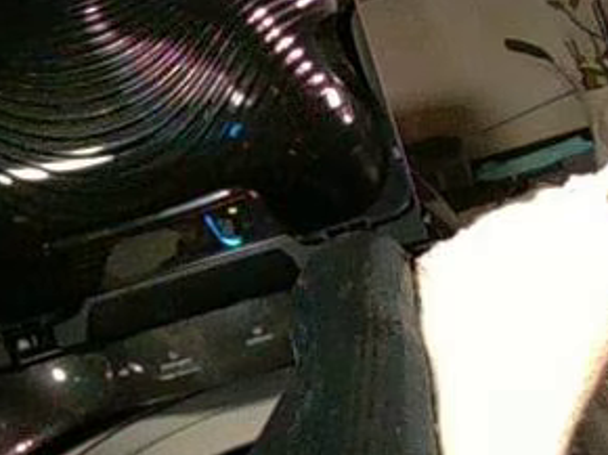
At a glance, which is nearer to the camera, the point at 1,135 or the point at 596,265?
the point at 596,265

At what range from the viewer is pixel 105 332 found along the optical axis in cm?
92.6

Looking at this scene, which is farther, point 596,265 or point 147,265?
point 147,265

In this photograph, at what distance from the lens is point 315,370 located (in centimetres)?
6.8

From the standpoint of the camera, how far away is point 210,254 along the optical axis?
2.931ft

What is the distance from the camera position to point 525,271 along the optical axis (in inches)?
2.95

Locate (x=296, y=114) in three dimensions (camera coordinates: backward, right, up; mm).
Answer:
(-806, -6, 108)

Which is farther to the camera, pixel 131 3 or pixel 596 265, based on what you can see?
pixel 131 3

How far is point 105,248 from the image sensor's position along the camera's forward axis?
34.12 inches

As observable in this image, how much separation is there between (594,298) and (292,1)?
0.763 metres

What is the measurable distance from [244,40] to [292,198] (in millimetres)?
161

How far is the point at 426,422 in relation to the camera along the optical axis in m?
0.064

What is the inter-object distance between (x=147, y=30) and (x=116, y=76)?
0.053 meters

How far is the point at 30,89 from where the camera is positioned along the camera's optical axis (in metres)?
0.824

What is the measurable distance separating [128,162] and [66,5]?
0.160 metres

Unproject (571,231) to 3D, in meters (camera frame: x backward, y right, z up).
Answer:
(-0.075, 0.024, 0.000)

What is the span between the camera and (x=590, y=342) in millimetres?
67

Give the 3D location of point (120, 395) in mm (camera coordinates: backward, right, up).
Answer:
(-953, -202, -186)

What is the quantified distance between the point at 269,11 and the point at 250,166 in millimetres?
148

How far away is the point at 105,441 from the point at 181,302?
19.3cm

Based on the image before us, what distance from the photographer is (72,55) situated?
0.812 m
